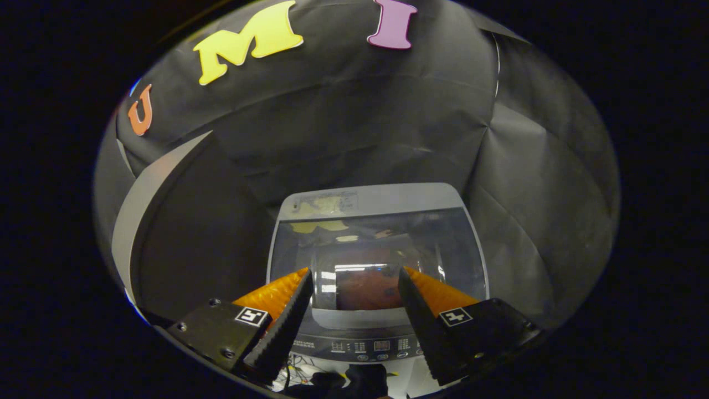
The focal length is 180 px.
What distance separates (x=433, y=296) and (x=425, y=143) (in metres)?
0.62

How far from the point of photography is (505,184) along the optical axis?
16.99 inches

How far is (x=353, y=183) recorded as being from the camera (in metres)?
0.79

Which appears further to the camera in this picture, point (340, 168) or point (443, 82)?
point (340, 168)

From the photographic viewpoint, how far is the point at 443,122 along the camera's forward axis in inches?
19.37

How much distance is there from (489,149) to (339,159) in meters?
0.56

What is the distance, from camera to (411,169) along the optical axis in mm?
698

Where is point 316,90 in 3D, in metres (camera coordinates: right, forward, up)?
(-0.126, 0.412, 0.373)

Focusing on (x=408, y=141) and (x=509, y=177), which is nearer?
(x=509, y=177)

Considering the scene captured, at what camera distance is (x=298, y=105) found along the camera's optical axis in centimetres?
44.3

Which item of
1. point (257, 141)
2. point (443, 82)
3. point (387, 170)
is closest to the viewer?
point (443, 82)

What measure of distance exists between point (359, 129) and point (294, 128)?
21.9 centimetres

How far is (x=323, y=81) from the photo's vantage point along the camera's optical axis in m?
0.39

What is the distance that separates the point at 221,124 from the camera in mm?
407

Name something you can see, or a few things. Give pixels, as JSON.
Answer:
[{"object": "pale grey panel", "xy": [138, 205]}, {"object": "reddish mass", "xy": [368, 291]}, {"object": "grey top-loading washing machine", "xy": [369, 200]}, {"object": "control panel", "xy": [365, 346]}]

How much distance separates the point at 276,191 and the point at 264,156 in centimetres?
23.8

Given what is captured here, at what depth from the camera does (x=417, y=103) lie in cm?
46.1

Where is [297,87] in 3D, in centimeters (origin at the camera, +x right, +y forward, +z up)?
(-17.9, 38.7, 37.9)
